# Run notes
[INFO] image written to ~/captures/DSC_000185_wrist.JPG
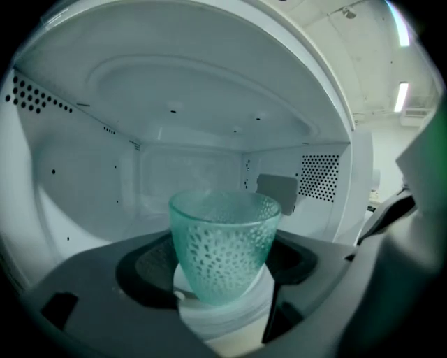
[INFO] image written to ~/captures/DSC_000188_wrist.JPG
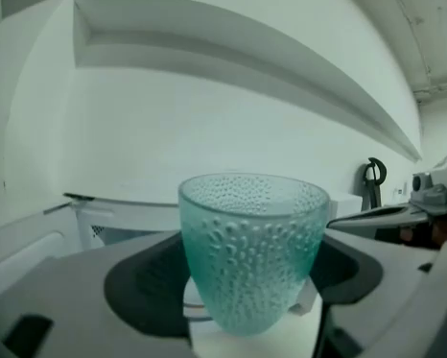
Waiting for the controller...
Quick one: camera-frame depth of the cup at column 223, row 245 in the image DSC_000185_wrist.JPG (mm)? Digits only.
46

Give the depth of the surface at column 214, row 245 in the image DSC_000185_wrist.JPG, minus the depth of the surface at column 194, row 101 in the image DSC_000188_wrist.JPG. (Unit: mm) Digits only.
-352

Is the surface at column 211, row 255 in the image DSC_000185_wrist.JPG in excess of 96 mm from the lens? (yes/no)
no

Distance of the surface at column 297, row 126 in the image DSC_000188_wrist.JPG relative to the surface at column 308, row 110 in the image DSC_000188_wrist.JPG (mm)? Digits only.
108

